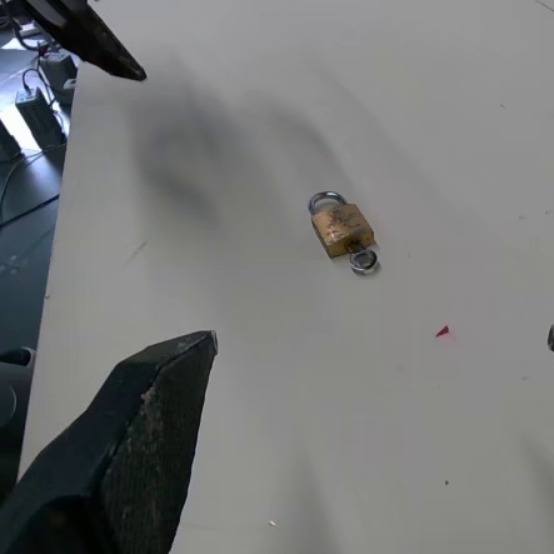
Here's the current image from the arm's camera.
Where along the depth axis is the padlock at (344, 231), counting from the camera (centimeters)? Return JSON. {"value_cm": 23.0}
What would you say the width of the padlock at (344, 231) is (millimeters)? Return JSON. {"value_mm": 23}
